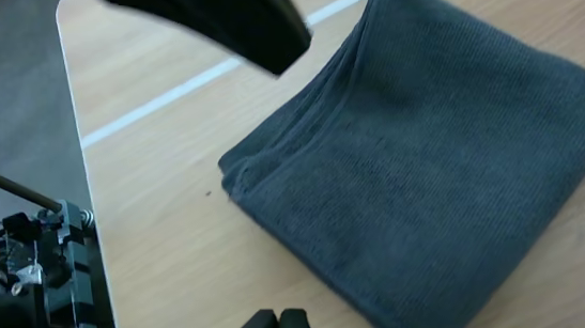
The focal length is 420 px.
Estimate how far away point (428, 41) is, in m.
0.242
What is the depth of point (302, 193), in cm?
24.3
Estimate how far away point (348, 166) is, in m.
0.250
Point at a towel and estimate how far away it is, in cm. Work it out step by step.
Pixel: (442, 158)
Edges: (316, 272), (518, 41)
Size in pixels = sqrt((518 - 316)**2 + (272 - 41)**2) = 307 px
True size ~ 17.1 cm
Depth = focal length * true size / size in pixels = 420 * 17.1 / 307 = 23.4 cm
